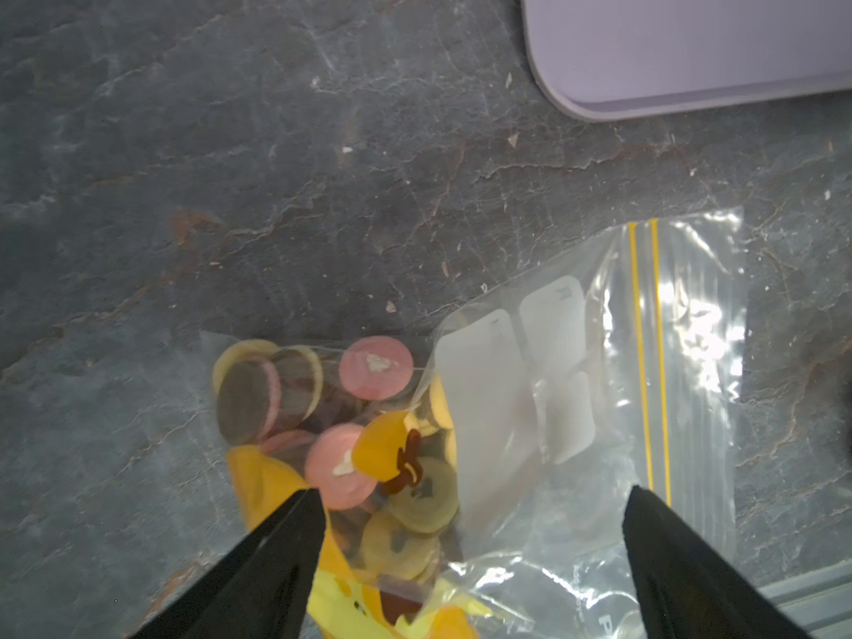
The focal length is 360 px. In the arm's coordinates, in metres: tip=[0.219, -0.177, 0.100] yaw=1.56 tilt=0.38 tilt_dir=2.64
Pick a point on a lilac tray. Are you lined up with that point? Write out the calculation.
Lilac tray: pixel (623, 58)
Going straight down, the gripper lands at: (437, 392)
Gap right in the image ≈ 0.088 m
Gap up in the image ≈ 0.151 m
Image right, in the arm's axes = (cos(yaw), sin(yaw)) = (cos(1.56), sin(1.56)) = (0.011, 1.000)
Image up, in the arm's axes = (-sin(yaw), cos(yaw)) = (-1.000, 0.011)
Move = gap right × image right + gap up × image up = 0.088 × (0.011, 1.000) + 0.151 × (-1.000, 0.011) = (-0.150, 0.090) m
New position = tip + move = (0.219, -0.177) + (-0.150, 0.090) = (0.069, -0.087) m
Distance to move = √((-0.150)² + 0.090²) = 0.175 m
Lined up (within 0.02 m)? 0.175 ≥ 0.02, so no
